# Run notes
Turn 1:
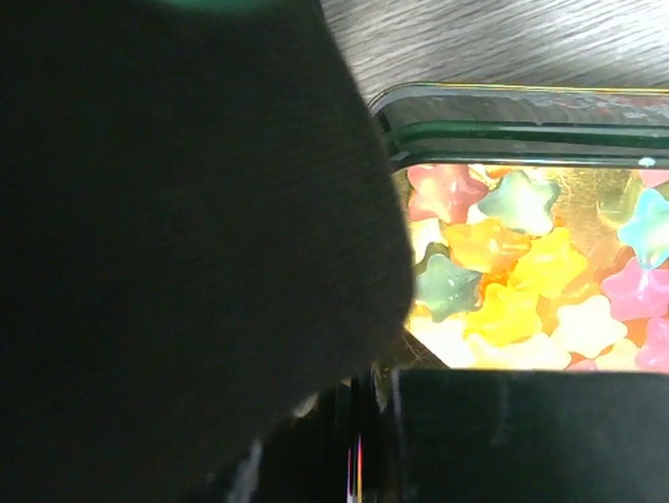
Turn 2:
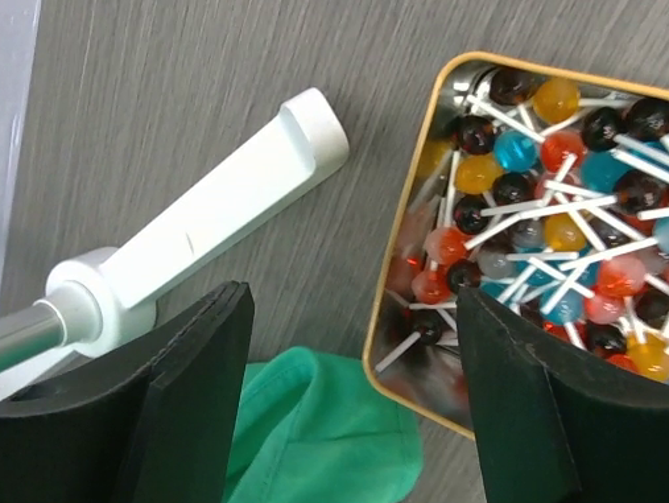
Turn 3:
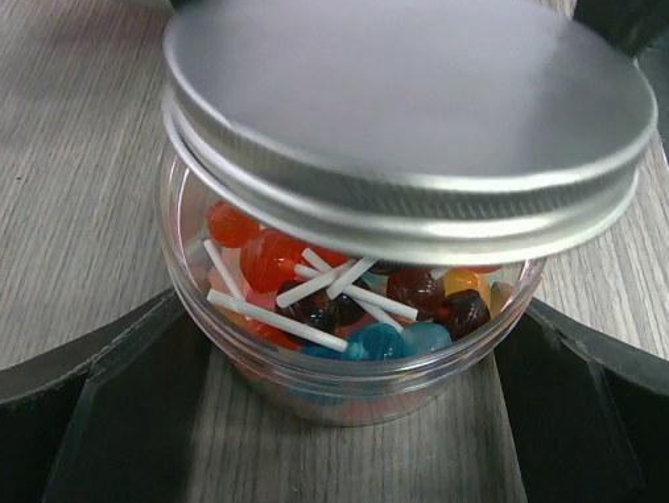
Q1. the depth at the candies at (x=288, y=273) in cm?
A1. 9.8 centimetres

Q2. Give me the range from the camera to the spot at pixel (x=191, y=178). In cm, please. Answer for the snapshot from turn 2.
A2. 26.2 centimetres

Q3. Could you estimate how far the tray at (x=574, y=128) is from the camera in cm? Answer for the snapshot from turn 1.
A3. 15.0 centimetres

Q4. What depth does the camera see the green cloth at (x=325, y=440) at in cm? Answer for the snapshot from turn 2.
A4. 18.1 centimetres

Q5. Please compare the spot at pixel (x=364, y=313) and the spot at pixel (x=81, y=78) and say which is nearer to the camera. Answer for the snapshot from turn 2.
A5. the spot at pixel (x=364, y=313)

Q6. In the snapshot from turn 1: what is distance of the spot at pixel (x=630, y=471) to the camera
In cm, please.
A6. 3.0 centimetres

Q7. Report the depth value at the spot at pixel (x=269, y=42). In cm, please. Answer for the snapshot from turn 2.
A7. 22.3 centimetres

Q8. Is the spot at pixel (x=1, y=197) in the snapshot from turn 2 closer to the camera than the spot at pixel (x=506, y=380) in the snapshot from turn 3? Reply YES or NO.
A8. NO

